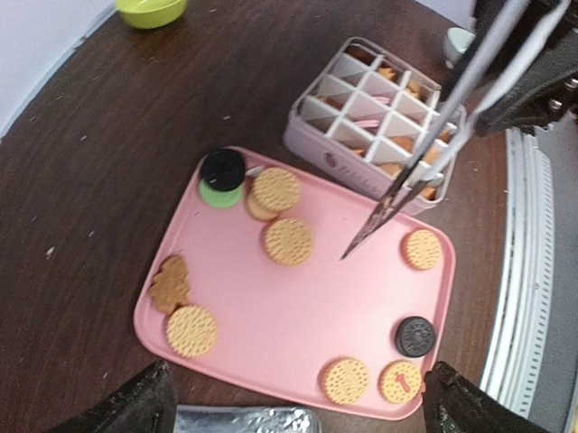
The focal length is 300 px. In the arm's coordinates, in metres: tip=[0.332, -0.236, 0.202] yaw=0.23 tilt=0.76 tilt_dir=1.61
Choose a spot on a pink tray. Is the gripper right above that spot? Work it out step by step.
Pink tray: pixel (271, 316)
Going straight down, the gripper lands at: (264, 344)
Gap right in the image ≈ 0.006 m
Gap up in the image ≈ 0.027 m
Image right, in the arm's axes = (cos(yaw), sin(yaw)) = (cos(0.23), sin(0.23)) = (0.974, 0.228)
Image up, in the arm's axes = (-sin(yaw), cos(yaw)) = (-0.228, 0.974)
Move = gap right * image right + gap up * image up = 0.006 * (0.974, 0.228) + 0.027 * (-0.228, 0.974) = (0.000, 0.028) m
New position = tip + move = (0.332, -0.236) + (0.000, 0.028) = (0.332, -0.208) m
Length of the move = sqrt(0.000^2 + 0.028^2) = 0.028 m
Lined up (within 0.02 m)? 0.028 >= 0.02, so no
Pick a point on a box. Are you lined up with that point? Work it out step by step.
Box: pixel (316, 149)
Going straight down, the gripper lands at: (264, 344)
Gap right in the image ≈ 0.044 m
Gap up in the image ≈ 0.193 m
Image right, in the arm's axes = (cos(yaw), sin(yaw)) = (cos(0.23), sin(0.23)) = (0.974, 0.228)
Image up, in the arm's axes = (-sin(yaw), cos(yaw)) = (-0.228, 0.974)
Move = gap right * image right + gap up * image up = 0.044 * (0.974, 0.228) + 0.193 * (-0.228, 0.974) = (-0.001, 0.198) m
New position = tip + move = (0.332, -0.236) + (-0.001, 0.198) = (0.331, -0.038) m
Length of the move = sqrt((-0.001)^2 + 0.198^2) = 0.198 m
Lined up (within 0.02 m)? 0.198 >= 0.02, so no
